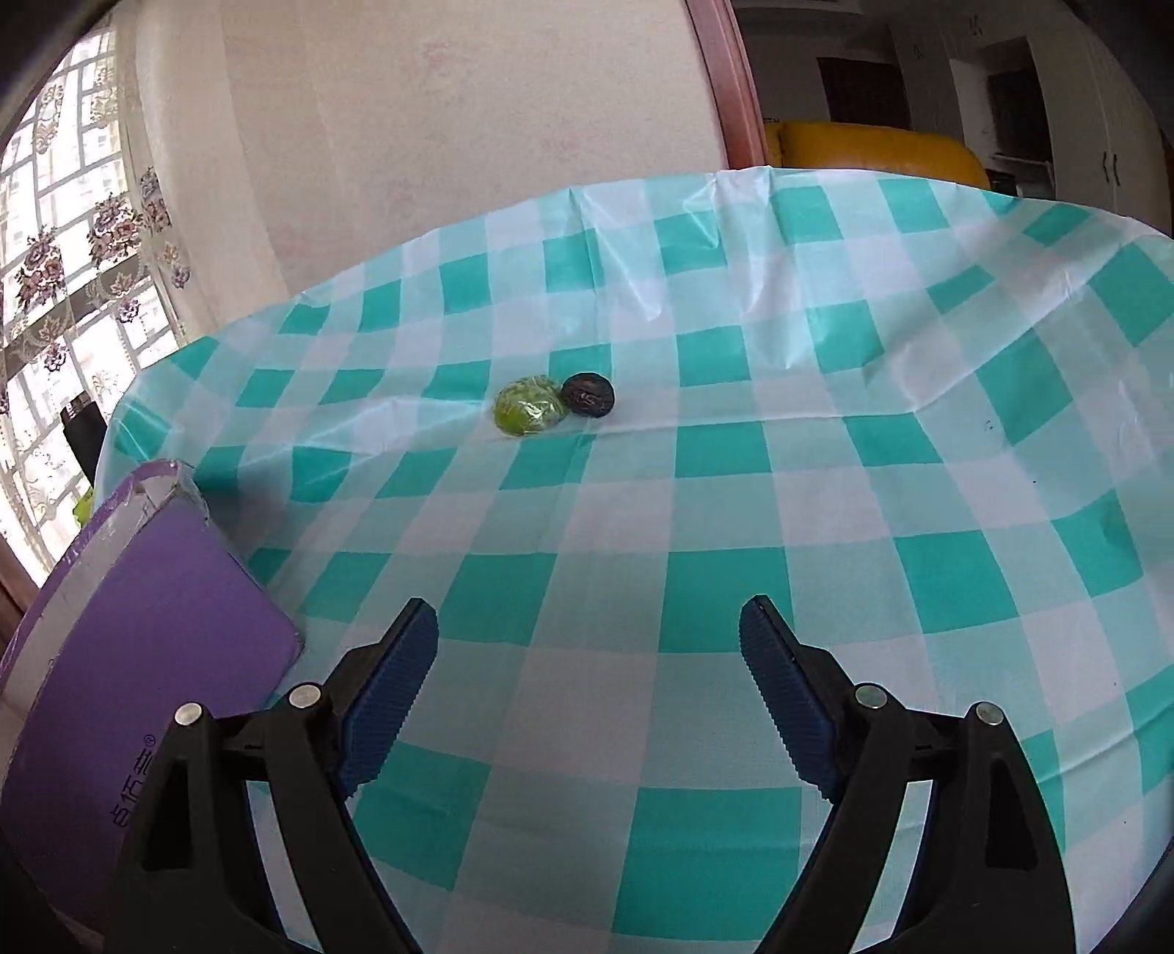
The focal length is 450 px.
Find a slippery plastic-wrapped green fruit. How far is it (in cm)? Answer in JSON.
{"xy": [527, 405], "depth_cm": 33.1}
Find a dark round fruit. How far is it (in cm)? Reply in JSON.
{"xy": [588, 392], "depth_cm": 32.2}
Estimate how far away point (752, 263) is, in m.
0.33
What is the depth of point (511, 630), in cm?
20.0
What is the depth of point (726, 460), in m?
0.26
